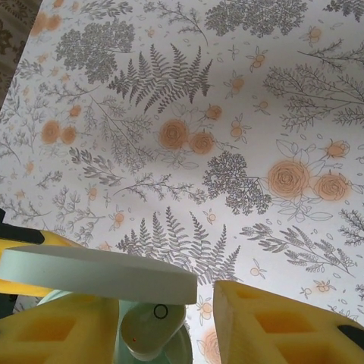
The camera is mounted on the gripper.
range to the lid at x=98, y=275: 72 mm
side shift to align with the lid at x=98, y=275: left: 17 mm
